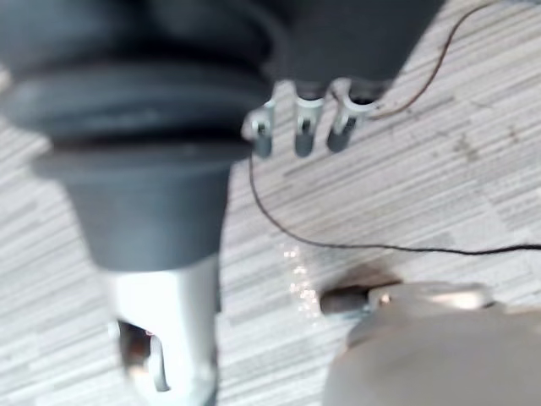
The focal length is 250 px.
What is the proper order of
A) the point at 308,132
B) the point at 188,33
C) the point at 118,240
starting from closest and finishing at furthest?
the point at 188,33
the point at 118,240
the point at 308,132

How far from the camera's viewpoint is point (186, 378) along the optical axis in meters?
0.091

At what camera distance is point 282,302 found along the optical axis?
618 mm

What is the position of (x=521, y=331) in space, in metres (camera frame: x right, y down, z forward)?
(0.103, 0.047, 0.099)

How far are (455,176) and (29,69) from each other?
2.341 feet

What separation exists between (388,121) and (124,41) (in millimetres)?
676

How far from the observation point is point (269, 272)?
0.629 m

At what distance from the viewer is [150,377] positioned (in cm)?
8.7

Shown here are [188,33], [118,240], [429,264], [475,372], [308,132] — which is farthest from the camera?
[429,264]

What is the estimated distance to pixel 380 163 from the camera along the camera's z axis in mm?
600

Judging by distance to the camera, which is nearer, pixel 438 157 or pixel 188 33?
pixel 188 33

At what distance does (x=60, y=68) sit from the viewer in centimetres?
4.4

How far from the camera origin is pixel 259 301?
630mm

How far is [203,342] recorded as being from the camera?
0.091 meters

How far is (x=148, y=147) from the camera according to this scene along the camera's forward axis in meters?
0.047

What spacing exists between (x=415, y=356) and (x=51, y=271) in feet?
2.967

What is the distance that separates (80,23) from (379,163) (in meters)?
0.644

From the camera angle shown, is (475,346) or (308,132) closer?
(475,346)

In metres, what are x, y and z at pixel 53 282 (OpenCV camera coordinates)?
(-0.590, 0.196, 0.716)

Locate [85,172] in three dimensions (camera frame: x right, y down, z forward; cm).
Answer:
(-3.6, -0.8, 5.2)

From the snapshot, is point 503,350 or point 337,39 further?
point 503,350

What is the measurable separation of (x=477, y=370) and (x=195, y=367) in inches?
3.93

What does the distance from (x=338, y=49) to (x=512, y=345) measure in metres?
0.121
